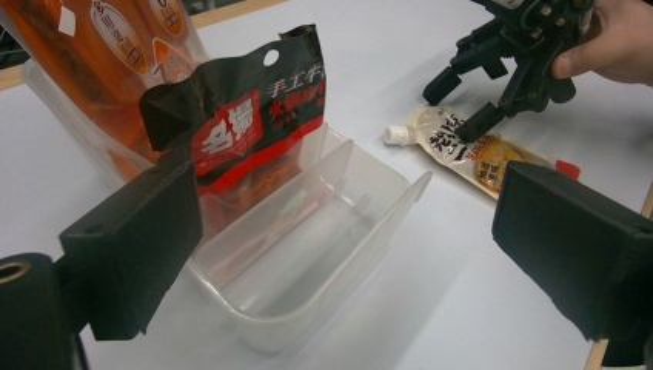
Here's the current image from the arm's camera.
1. For this image, is the spot at x=541, y=230 less than 0.04 metres away from the camera?
A) Yes
B) No
B
2. closest to cam between the bin at pixel x=331, y=255 and the pouch at pixel x=470, y=154?
A) the pouch
B) the bin
B
3. Let me know the depth of the spot at x=470, y=178.
A) 0.099 metres
B) 0.171 metres
C) 0.295 metres
D) 0.058 metres
C
4. What's the length of the vector from the bin at pixel x=331, y=255 to the spot at x=418, y=284?
A) 0.094 metres
B) 0.064 metres
B
5. Checking: how far is the spot at x=284, y=327 from my camera right now?
A) 0.132 metres
B) 0.067 metres
A
6. From where the camera sits, does the spot at x=527, y=332 lie nearer than the spot at x=316, y=90?
A) Yes
B) No
B
7. What depth would a depth sensor at the camera report for the spot at x=85, y=159?
A) 0.470 metres
B) 0.797 metres
C) 0.278 metres
C
8. Could you estimate how far the spot at x=418, y=284 is from the camera?
A) 0.765 metres
B) 0.424 metres
C) 0.235 metres
C
